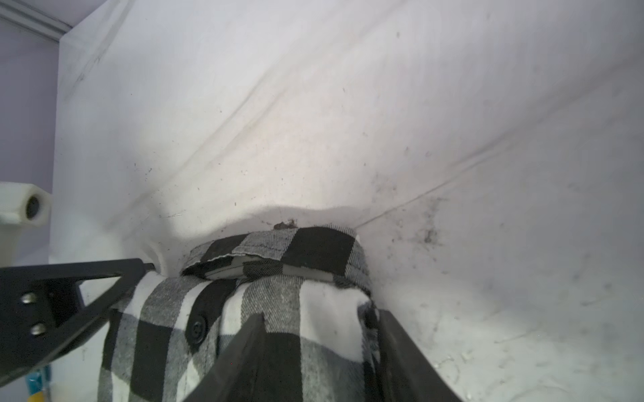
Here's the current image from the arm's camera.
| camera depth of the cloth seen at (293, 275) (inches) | 4.4 |
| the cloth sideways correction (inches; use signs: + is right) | -0.4 |
